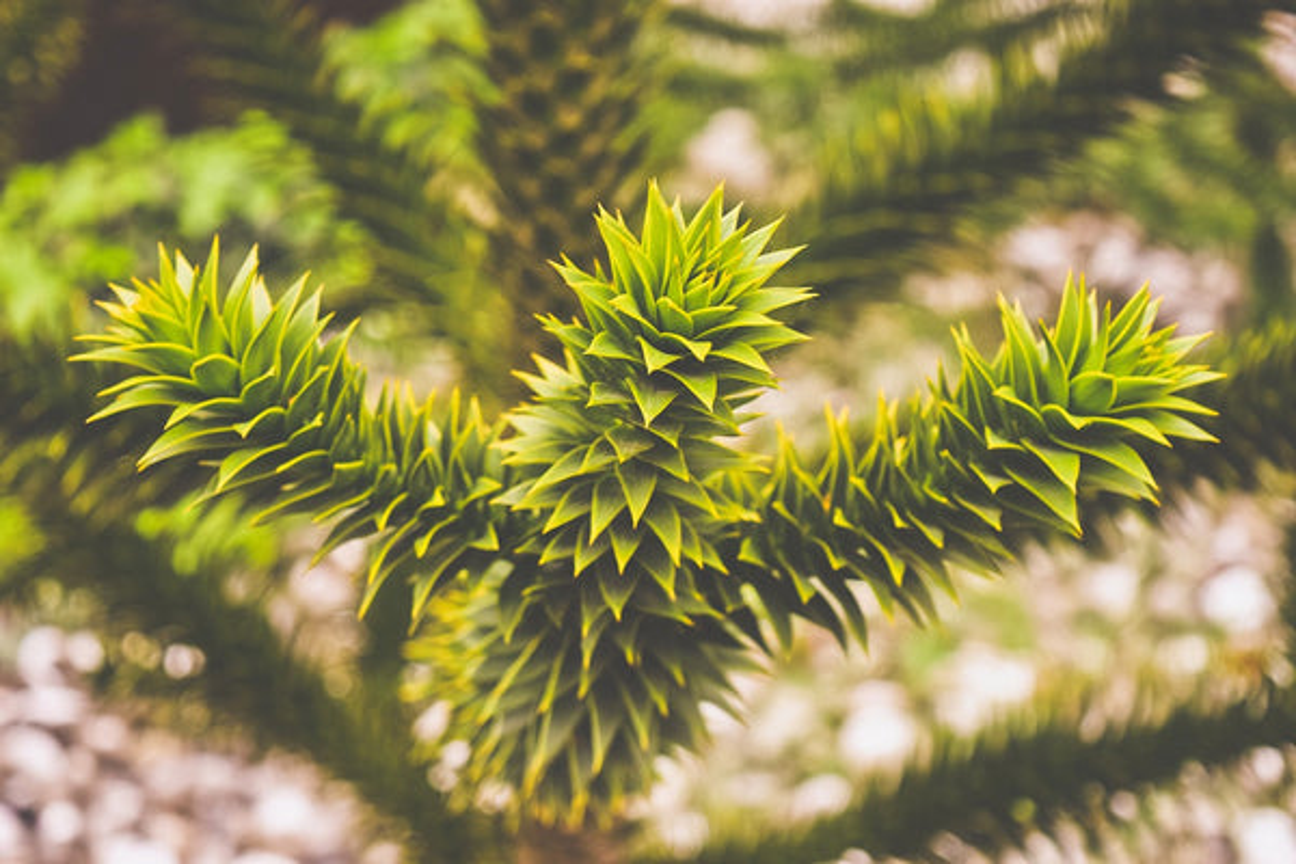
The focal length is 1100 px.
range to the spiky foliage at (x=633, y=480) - 0.346 m.
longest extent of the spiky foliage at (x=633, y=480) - 0.350 m.
